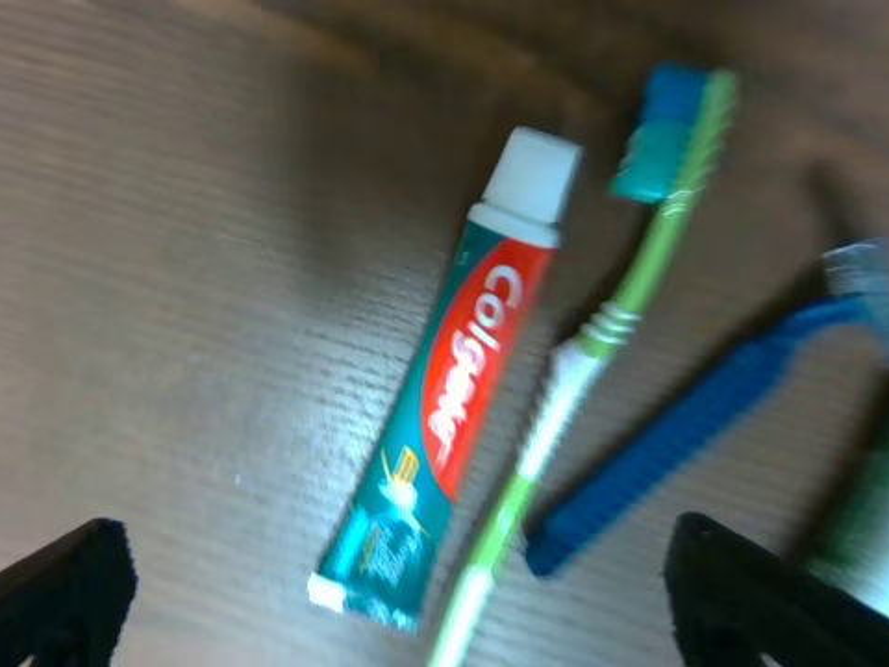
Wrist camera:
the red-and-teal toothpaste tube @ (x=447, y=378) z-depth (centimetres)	14.9
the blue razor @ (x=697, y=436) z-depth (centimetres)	15.8
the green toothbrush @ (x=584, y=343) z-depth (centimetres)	15.8
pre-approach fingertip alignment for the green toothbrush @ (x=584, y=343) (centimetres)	right 5.4, up 0.0
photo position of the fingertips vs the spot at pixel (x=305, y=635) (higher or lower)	higher
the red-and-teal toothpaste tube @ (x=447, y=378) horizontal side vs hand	right
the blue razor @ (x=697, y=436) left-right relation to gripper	right
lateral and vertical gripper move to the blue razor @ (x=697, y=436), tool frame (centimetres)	right 8.4, down 2.1
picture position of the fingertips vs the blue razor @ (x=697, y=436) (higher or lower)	lower
